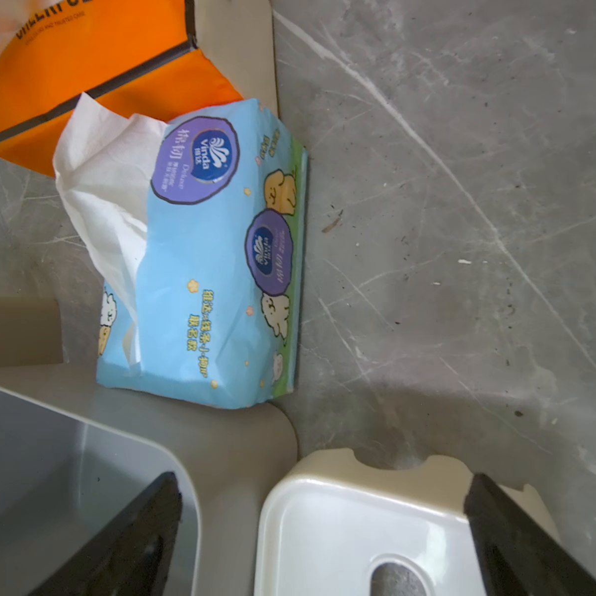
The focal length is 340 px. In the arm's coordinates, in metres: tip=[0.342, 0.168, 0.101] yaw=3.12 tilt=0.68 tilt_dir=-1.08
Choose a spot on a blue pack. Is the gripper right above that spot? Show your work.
Blue pack: pixel (222, 263)
Going straight down, the gripper lands at: (382, 417)
Offset right in the picture ≈ -0.062 m
Offset up in the picture ≈ 0.071 m
Picture right, in the arm's axes = (cos(yaw), sin(yaw)) = (cos(3.12), sin(3.12)) = (-1.000, 0.022)
Picture up, in the arm's axes = (-sin(yaw), cos(yaw)) = (-0.022, -1.000)
Move = offset right × picture right + offset up × picture up = -0.062 × (-1.000, 0.022) + 0.071 × (-0.022, -1.000) = (0.060, -0.072) m
Goal = tip + move = (0.342, 0.168) + (0.060, -0.072) = (0.402, 0.096) m
Distance to move = √(0.060² + (-0.072)²) = 0.094 m
Lined up (within 0.02 m)? 0.094 ≥ 0.02, so no
